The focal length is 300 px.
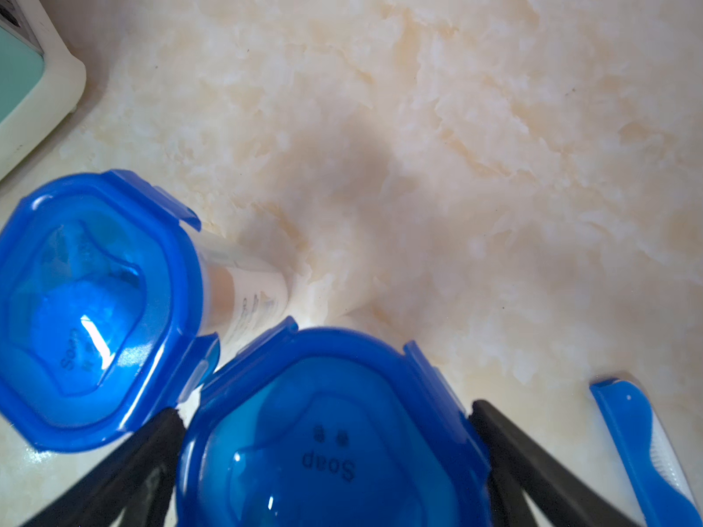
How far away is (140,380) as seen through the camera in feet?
0.288

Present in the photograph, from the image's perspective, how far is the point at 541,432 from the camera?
21.8 cm

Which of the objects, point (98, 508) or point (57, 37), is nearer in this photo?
point (98, 508)

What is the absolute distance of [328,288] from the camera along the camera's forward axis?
23.1 centimetres

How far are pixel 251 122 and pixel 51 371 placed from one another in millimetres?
214

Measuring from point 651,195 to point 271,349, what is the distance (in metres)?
0.280

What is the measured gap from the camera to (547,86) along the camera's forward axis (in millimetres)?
236

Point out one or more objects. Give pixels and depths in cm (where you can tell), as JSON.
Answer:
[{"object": "white bottle", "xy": [248, 291]}, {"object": "blue-and-white toothbrush", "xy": [645, 456], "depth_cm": 20.9}]

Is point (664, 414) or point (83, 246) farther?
point (664, 414)

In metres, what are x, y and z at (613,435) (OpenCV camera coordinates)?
(0.169, 0.105, 0.213)

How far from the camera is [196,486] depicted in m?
0.083

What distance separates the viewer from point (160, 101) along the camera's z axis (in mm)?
251

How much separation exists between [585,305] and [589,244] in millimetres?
41

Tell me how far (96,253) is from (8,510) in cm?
31.6

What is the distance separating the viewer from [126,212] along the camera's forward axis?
92mm

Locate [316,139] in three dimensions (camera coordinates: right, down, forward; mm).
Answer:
(-30, -96, 241)

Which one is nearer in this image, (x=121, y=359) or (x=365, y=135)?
(x=121, y=359)

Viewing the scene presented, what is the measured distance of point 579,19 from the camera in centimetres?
23.9
